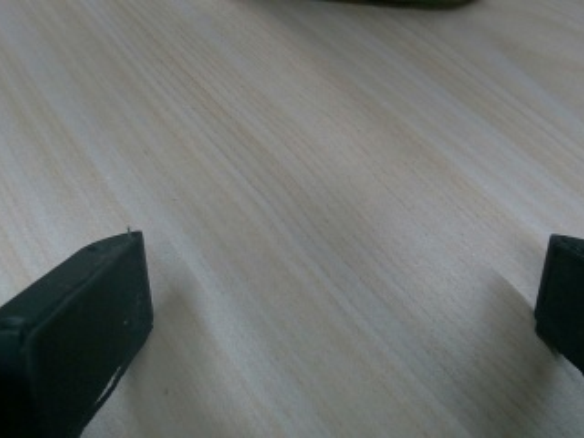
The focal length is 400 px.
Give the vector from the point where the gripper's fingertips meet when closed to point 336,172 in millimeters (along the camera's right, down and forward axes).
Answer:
(0, -20, 4)

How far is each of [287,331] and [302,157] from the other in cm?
5.1

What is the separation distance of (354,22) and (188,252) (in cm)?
10.4

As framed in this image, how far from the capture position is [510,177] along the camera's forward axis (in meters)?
0.11

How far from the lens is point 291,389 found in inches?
3.55

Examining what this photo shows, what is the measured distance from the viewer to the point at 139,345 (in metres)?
0.09

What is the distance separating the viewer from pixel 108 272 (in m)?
0.07

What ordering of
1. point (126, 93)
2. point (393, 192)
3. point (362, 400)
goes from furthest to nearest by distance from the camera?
point (126, 93)
point (393, 192)
point (362, 400)

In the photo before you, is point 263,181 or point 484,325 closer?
point 484,325

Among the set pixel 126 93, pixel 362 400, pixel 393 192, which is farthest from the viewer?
pixel 126 93

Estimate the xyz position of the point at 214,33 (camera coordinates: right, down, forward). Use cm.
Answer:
(-2.8, -6.7, 14.5)

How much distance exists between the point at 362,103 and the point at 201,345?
0.286 ft

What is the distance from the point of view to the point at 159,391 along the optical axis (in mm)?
91

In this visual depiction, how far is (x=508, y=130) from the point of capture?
0.12 m

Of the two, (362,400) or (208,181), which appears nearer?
(362,400)

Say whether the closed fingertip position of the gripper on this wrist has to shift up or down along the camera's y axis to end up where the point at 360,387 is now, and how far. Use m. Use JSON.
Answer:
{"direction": "down", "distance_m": 0.032}

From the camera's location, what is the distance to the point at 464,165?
0.12 m

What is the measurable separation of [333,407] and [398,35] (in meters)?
0.12

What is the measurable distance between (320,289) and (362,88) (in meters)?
0.07

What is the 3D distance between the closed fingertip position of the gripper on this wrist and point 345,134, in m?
0.03

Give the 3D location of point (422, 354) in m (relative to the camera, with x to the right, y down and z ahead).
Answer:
(0.031, 0.032, 0.092)

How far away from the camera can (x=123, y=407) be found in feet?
0.29

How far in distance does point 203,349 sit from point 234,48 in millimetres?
102

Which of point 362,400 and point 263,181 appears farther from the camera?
point 263,181

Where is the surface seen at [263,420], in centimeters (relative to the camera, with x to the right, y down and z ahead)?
(-0.6, 4.4, 8.7)

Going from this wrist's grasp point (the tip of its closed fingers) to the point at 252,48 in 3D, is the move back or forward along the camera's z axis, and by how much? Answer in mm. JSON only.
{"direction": "forward", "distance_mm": 29}

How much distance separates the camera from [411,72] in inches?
5.24
